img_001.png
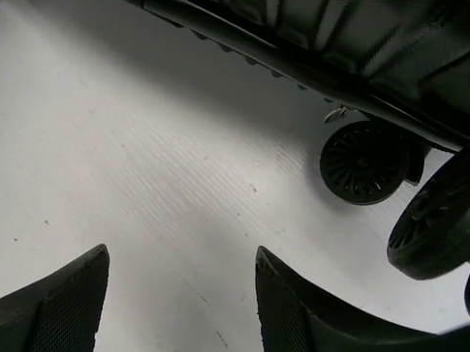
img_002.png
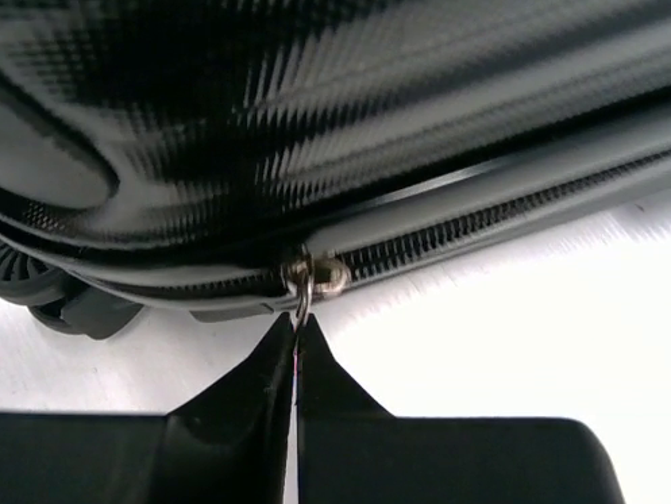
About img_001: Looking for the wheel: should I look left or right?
right

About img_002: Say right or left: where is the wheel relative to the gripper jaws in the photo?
left

